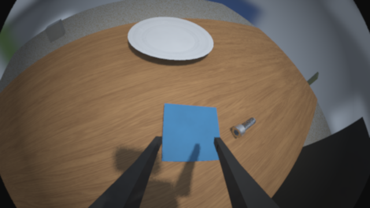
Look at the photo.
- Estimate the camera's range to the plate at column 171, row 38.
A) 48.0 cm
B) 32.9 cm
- B
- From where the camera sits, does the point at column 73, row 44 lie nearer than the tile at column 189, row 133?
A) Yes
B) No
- B
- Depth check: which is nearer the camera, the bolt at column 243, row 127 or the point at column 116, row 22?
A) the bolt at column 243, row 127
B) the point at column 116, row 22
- A
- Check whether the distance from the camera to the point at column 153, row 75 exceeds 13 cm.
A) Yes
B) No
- A
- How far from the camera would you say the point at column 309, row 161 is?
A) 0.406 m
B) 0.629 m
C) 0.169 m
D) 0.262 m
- A
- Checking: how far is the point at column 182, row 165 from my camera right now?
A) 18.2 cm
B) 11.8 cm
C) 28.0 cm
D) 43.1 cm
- A
